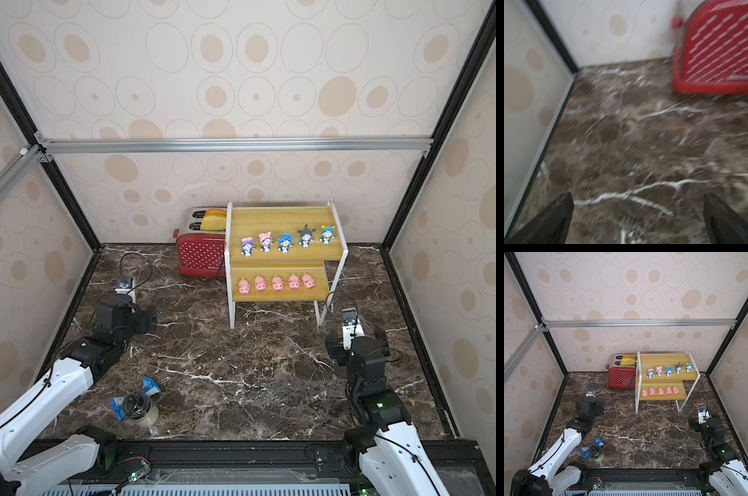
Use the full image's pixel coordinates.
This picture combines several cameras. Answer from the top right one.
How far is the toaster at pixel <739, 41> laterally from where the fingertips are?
It's 0.182m right.
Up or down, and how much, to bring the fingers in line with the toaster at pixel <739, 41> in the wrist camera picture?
Move 0.097m up.
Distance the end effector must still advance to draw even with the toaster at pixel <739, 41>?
0.214m or so.
